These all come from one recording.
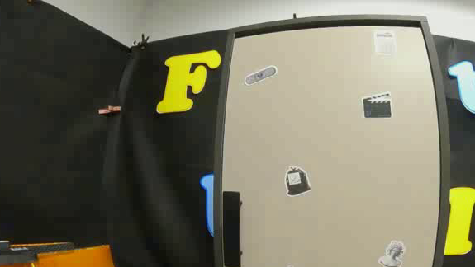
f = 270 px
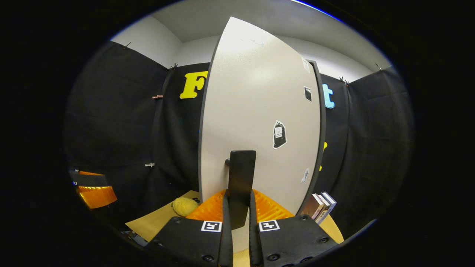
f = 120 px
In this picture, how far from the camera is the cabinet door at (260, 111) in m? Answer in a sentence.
In camera coordinates, the cabinet door at (260, 111) has a depth of 0.177 metres.
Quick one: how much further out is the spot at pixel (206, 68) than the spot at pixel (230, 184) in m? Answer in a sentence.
The extra depth of the spot at pixel (206, 68) over the spot at pixel (230, 184) is 0.810 metres.
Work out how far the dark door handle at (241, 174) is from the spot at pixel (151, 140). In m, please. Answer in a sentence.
A string stretched from the dark door handle at (241, 174) to the spot at pixel (151, 140) would measure 1.202 metres.
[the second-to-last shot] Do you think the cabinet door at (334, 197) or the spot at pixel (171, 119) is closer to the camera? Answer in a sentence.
Comparing how far the cabinet door at (334, 197) and the spot at pixel (171, 119) are from the camera, the nearer is the cabinet door at (334, 197).
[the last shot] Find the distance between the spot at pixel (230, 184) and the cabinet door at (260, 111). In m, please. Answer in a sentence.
Going straight from the spot at pixel (230, 184) to the cabinet door at (260, 111) covers 0.124 metres.
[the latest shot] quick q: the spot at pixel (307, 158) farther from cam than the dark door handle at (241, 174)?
yep
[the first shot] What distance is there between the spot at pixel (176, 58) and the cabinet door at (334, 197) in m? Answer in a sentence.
A string stretched from the spot at pixel (176, 58) to the cabinet door at (334, 197) would measure 1.138 metres.
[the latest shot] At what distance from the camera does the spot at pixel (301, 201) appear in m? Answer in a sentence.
From the look of it, the spot at pixel (301, 201) is 0.327 metres from the camera.
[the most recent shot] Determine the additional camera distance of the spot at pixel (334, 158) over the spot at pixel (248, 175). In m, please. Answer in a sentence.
Along the depth axis, the spot at pixel (334, 158) lies beyond the spot at pixel (248, 175) by 0.707 metres.
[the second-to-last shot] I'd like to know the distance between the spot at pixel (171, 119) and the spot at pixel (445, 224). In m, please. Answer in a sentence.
The spot at pixel (171, 119) and the spot at pixel (445, 224) are 1.101 metres apart.
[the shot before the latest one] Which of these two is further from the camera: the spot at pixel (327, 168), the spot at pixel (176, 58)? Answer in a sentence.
Depth comparison of the spot at pixel (327, 168) and the spot at pixel (176, 58): the farther is the spot at pixel (176, 58).
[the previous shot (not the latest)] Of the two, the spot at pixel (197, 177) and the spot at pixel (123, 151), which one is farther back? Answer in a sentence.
Of the spot at pixel (197, 177) and the spot at pixel (123, 151), the more remote from the camera is the spot at pixel (123, 151).
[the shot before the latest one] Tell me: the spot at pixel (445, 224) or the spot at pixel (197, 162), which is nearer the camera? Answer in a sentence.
Comparing the spot at pixel (445, 224) with the spot at pixel (197, 162), the nearer to the camera is the spot at pixel (445, 224).
